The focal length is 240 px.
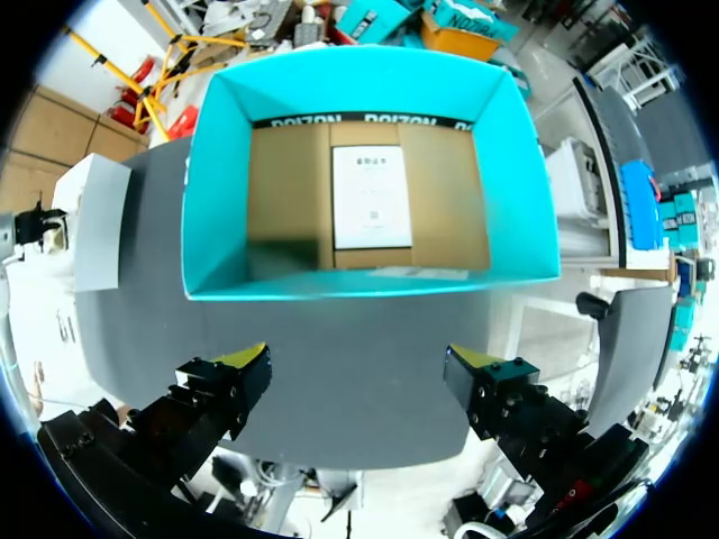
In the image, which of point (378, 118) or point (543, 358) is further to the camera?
point (543, 358)

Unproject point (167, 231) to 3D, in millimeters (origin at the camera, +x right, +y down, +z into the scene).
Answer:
(-367, -67, 345)

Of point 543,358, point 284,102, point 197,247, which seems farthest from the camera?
point 543,358

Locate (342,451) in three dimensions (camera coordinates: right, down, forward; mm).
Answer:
(-33, 351, 350)

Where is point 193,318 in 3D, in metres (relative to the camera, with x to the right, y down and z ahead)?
(-0.297, 0.093, 0.346)

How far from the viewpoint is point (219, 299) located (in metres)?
0.191

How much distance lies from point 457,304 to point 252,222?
346 millimetres

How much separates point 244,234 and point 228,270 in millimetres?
75

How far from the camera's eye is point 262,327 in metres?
0.347

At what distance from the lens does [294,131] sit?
34.2 centimetres

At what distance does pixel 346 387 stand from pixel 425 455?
239mm

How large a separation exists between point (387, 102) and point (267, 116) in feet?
0.618

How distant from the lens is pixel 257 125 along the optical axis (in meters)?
0.325

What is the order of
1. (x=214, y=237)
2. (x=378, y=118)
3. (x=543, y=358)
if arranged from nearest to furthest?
(x=214, y=237)
(x=378, y=118)
(x=543, y=358)

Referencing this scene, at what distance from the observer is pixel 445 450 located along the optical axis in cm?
35.4

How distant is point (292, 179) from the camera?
1.129ft

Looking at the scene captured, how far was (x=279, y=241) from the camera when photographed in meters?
0.346

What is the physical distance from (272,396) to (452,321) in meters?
0.327

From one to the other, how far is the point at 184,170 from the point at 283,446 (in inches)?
22.51

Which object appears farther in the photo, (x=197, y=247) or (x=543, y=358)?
(x=543, y=358)

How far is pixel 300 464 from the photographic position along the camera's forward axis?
350mm

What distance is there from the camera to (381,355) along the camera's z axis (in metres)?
0.349
